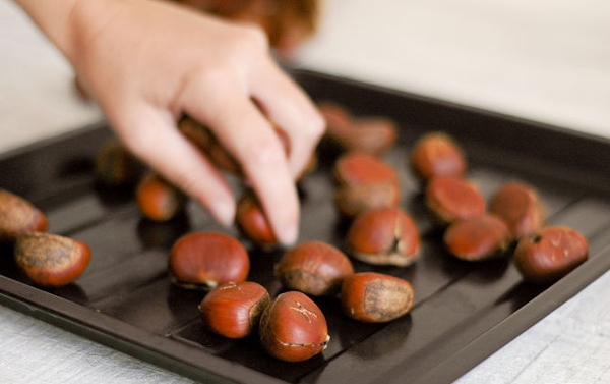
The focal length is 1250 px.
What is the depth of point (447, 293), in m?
0.48
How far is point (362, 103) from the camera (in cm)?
66.7
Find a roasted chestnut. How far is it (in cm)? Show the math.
Position in the image: (313, 268)
Edge pixels: (273, 269), (353, 268)
Span in the image = √((353 - 273)² + (269 - 268)²) = 80 px
True span ≈ 3.0 cm
Depth = focal length · true span / span in the image = 1250 · 3.0 / 80 = 46.9 cm
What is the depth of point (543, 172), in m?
0.60
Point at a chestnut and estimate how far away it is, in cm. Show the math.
Position in the image: (207, 261)
Edge pixels: (169, 262), (249, 259)
Span in the image = √((249 - 169)² + (262 - 259)²) = 80 px
True span ≈ 3.1 cm
Depth = focal length · true span / span in the image = 1250 · 3.1 / 80 = 48.4 cm
